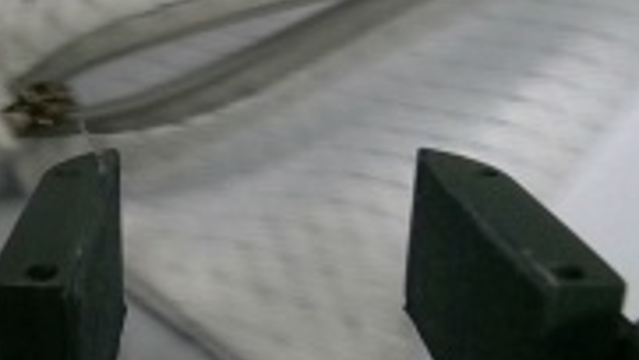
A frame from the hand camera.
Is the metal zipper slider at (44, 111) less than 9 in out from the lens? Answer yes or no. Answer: Yes
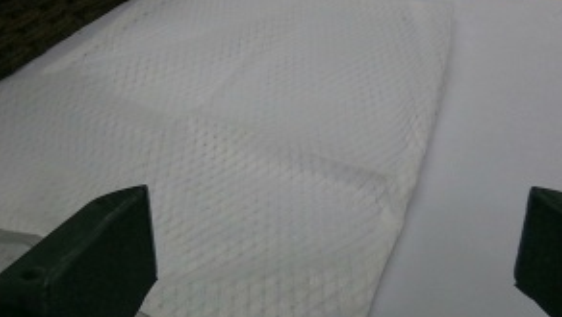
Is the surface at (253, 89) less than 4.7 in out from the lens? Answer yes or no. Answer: No
